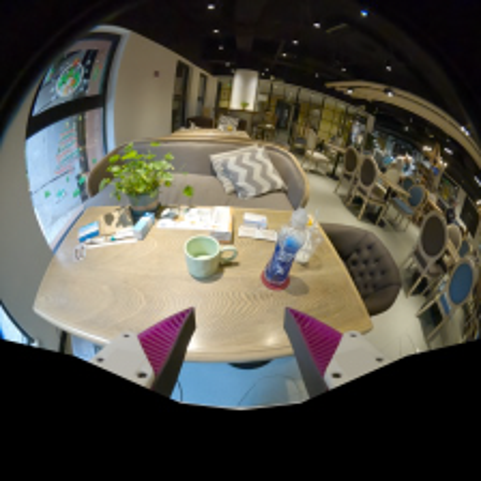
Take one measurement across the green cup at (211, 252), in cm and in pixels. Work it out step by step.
Physical span ≈ 10.7 cm
Edge pixels: (211, 237), (211, 273)
Span in pixels = 273 - 237 = 36 px
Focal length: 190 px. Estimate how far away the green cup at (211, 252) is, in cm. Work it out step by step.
Depth = focal length × physical span / span in pixels = 190 × 10.7 / 36 = 56.5 cm
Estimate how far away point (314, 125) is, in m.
5.160
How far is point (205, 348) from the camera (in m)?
0.369
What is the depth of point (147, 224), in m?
0.629
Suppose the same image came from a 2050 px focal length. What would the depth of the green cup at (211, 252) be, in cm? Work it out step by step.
Depth = focal length × physical span / span in pixels = 2050 × 10.7 / 36 = 609.3 cm
